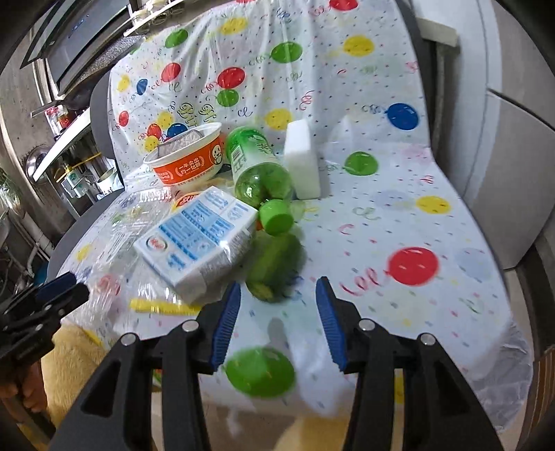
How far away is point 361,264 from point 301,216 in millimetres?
92

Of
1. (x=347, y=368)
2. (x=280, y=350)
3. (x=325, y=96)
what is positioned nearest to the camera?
(x=347, y=368)

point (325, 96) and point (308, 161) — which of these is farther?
point (325, 96)

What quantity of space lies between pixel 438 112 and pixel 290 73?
0.371 metres

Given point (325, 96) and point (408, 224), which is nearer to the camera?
point (408, 224)

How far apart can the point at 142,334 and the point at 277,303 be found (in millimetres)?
142

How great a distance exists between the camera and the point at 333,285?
0.170 metres

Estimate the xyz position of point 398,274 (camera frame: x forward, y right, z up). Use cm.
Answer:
(16.0, 10.3, -3.5)

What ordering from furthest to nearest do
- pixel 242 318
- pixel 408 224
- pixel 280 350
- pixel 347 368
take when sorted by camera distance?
1. pixel 408 224
2. pixel 242 318
3. pixel 280 350
4. pixel 347 368

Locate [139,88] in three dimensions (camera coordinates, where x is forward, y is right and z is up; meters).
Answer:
(0.314, -0.301, 0.318)

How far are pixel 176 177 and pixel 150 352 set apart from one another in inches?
11.07

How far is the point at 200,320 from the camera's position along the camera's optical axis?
83mm

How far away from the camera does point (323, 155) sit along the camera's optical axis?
0.318 m

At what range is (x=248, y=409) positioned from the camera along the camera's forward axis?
0.383 feet

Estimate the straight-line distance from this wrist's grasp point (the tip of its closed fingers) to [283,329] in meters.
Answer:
0.043

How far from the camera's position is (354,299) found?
15.6 centimetres

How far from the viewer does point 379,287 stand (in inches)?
6.21

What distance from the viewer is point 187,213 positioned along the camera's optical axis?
193 mm

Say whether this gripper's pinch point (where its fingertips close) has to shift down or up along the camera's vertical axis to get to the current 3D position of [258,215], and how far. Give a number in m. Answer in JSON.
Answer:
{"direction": "up", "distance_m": 0.053}

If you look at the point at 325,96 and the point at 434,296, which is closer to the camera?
the point at 434,296

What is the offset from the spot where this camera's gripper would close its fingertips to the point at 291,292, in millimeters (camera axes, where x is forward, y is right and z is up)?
(44, 11, -12)

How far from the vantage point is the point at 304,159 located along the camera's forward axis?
0.727ft

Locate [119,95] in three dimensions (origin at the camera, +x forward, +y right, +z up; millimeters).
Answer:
(329, -385, 338)

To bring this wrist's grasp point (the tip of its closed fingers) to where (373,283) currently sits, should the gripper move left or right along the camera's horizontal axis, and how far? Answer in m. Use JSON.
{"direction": "right", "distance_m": 0.079}

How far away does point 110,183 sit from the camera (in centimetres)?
95.6

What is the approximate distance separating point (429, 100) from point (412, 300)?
0.498m

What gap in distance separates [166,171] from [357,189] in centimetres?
27.2
